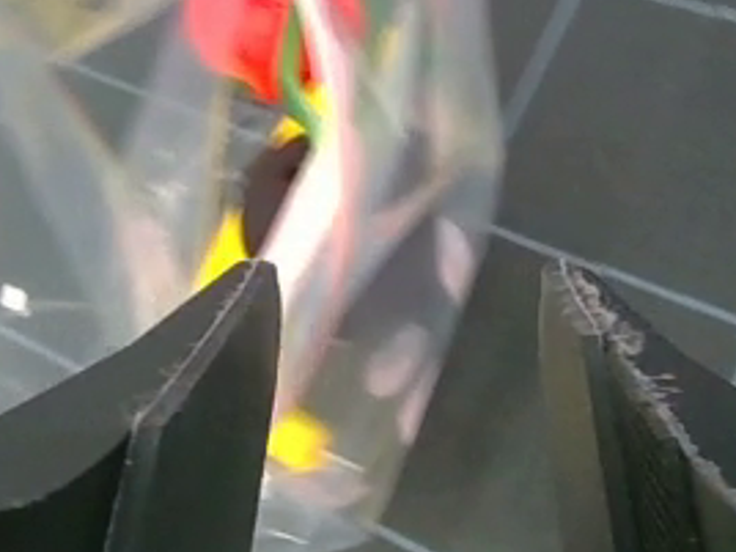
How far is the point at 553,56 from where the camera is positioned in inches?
15.49

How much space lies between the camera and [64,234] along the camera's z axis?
0.43m

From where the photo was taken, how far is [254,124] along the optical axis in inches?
16.46

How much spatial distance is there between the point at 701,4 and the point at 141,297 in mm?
235

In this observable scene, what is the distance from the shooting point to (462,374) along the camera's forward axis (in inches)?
14.37

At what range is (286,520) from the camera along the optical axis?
0.37 meters

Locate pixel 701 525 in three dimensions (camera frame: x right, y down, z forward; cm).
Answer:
(2.1, 1.6, 6.9)

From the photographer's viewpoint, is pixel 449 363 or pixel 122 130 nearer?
pixel 449 363

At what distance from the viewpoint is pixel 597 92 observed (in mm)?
384

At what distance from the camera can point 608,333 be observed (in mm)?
115

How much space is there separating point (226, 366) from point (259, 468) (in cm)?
2.8

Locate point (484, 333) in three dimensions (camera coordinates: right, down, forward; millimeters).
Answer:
(40, 19, 368)

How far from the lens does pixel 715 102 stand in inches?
14.55

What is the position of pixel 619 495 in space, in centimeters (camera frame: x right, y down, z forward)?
(2.2, 1.9, 9.6)

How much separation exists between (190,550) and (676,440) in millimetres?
45

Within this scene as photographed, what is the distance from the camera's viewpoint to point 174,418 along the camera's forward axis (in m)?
0.09

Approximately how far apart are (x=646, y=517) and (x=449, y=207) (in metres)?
0.30

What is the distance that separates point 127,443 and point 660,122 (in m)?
0.32

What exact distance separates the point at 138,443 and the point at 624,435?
0.04m
